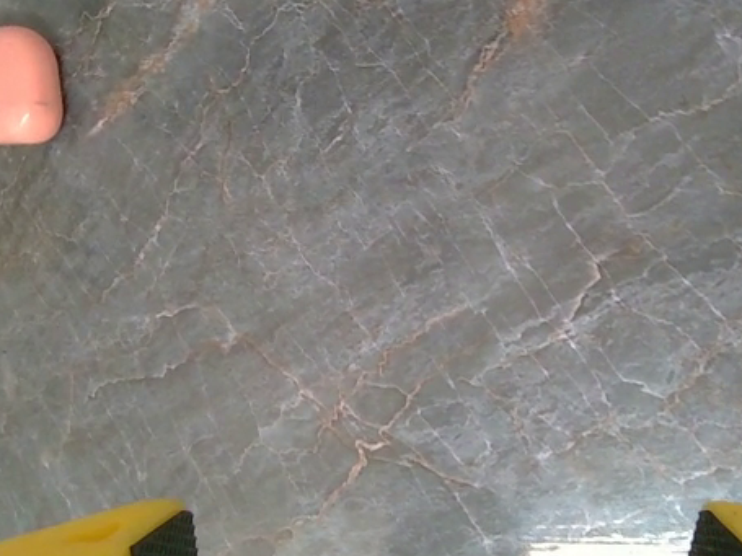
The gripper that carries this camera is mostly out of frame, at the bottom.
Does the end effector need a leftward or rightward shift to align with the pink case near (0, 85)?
left
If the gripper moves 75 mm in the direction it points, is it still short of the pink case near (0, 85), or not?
Yes
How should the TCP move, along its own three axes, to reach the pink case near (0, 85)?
170 mm to the left, then 37 mm up, then 185 mm forward
